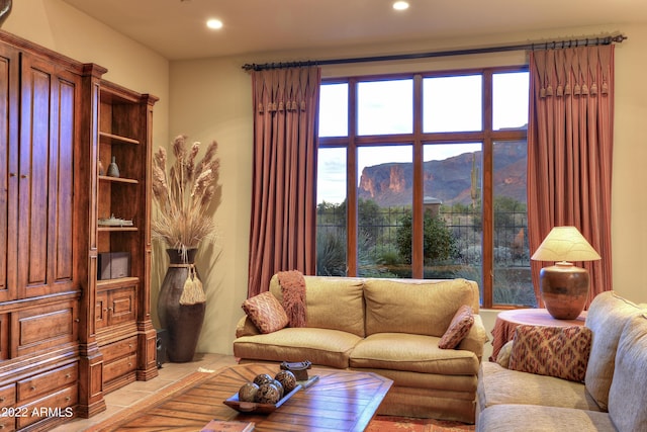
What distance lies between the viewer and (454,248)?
15.0ft

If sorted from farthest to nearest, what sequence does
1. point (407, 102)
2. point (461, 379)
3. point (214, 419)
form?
point (407, 102), point (461, 379), point (214, 419)

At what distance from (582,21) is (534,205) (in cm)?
157

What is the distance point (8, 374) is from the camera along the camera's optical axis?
9.61 feet

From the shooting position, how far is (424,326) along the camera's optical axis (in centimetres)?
387

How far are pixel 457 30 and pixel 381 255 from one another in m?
2.12

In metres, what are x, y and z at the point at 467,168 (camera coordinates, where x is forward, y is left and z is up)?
(4.58, -1.32, 0.43)

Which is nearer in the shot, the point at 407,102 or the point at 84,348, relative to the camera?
the point at 84,348

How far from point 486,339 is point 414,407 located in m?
0.69

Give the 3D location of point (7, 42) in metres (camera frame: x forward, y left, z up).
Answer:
(2.97, 1.87, 1.02)

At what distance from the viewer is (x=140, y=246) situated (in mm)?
4234

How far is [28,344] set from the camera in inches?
122

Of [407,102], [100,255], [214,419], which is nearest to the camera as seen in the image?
[214,419]

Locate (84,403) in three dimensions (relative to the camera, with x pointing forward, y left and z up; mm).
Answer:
(3412, 1628, -1274)

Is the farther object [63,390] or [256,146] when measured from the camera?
[256,146]

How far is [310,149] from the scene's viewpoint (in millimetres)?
4793

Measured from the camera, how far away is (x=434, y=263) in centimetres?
462

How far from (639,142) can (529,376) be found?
256 cm

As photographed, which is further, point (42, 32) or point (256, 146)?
point (256, 146)

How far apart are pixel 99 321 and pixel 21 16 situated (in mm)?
2261

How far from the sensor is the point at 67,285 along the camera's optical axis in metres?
3.43

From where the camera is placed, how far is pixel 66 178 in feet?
11.3

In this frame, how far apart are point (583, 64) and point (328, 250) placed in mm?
2754
